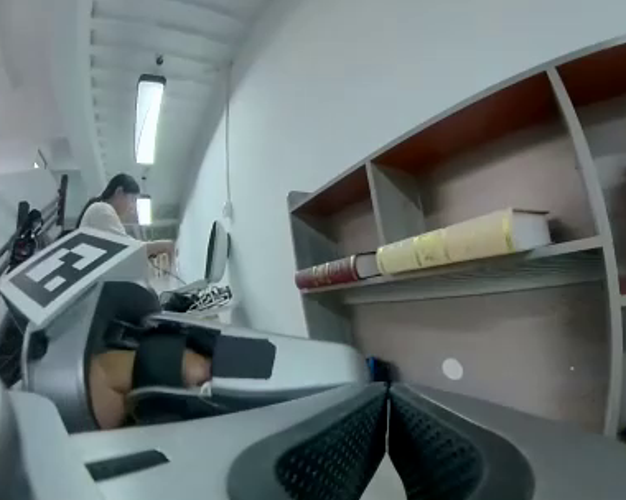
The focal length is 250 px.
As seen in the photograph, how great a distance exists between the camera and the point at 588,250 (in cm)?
15.5

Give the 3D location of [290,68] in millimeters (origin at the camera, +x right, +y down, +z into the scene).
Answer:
(-139, -778, 991)

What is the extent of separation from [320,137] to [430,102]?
0.409m

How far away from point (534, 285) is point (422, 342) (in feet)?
0.919

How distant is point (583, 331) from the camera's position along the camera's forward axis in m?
0.213

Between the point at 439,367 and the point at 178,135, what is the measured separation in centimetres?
334.4

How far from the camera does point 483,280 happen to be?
1.149 feet

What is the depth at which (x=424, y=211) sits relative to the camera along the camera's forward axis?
47.3 cm

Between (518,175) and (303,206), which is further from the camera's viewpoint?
(303,206)

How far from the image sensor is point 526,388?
0.944 ft

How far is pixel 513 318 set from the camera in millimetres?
316

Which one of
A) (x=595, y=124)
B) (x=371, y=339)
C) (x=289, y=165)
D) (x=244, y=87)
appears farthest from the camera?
(x=244, y=87)

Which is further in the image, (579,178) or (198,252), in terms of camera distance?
(198,252)

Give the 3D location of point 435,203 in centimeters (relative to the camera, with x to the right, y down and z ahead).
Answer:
(23.8, -9.9, 45.0)

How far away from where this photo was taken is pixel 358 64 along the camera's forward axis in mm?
641

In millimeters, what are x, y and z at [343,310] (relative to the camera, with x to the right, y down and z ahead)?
(81, 169, 688)

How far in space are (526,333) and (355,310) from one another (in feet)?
1.450

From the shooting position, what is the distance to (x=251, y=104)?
4.494ft

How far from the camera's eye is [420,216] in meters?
0.467

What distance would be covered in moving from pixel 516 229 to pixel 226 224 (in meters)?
1.741

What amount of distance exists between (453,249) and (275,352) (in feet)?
0.757

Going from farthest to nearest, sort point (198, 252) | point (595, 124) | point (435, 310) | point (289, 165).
1. point (198, 252)
2. point (289, 165)
3. point (435, 310)
4. point (595, 124)

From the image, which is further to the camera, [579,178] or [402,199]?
[402,199]
